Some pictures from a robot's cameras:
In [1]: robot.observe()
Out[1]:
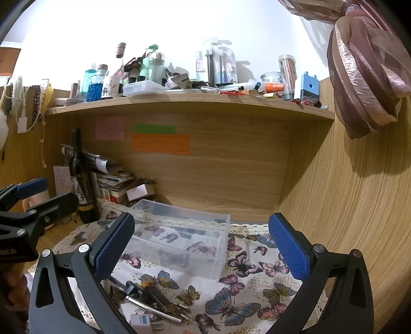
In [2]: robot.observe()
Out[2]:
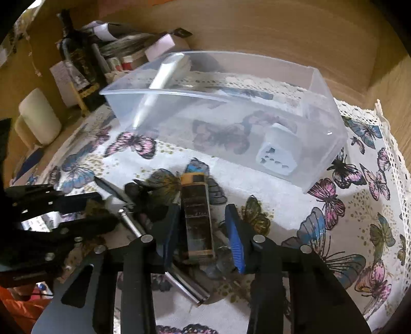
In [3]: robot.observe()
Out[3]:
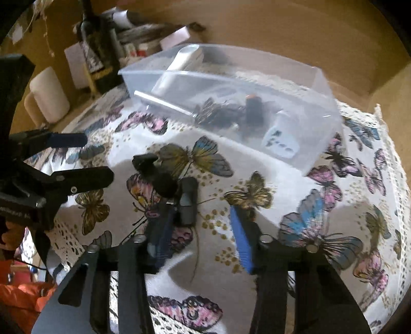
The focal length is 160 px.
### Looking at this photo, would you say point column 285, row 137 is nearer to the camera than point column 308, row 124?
nope

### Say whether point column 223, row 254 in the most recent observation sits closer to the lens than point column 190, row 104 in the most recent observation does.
yep

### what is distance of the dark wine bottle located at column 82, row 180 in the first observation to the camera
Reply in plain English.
The depth at the dark wine bottle located at column 82, row 180 in the first observation is 14.1 inches.

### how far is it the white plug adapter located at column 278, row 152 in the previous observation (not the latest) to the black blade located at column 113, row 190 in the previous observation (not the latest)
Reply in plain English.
Measured point to point, the white plug adapter located at column 278, row 152 in the previous observation (not the latest) and the black blade located at column 113, row 190 in the previous observation (not the latest) are 6.5 inches apart.

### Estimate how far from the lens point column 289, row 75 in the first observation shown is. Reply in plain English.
Seen from the camera, point column 289, row 75 in the first observation shown lies at a depth of 13.0 inches.

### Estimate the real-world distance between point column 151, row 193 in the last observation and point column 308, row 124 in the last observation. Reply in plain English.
The real-world distance between point column 151, row 193 in the last observation and point column 308, row 124 in the last observation is approximately 5.9 inches.

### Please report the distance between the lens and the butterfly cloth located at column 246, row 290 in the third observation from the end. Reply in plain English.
The distance between the lens and the butterfly cloth located at column 246, row 290 in the third observation from the end is 9.2 inches.

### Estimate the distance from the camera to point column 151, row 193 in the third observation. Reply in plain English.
The depth at point column 151, row 193 in the third observation is 5.5 inches.

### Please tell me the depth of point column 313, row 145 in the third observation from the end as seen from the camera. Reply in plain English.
Measured from the camera, point column 313, row 145 in the third observation from the end is 11.8 inches away.

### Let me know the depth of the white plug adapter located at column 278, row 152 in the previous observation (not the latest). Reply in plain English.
The distance from the camera to the white plug adapter located at column 278, row 152 in the previous observation (not the latest) is 4.6 inches.

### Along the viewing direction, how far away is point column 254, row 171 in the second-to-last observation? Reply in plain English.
The z-distance from the camera to point column 254, row 171 in the second-to-last observation is 5.9 inches.

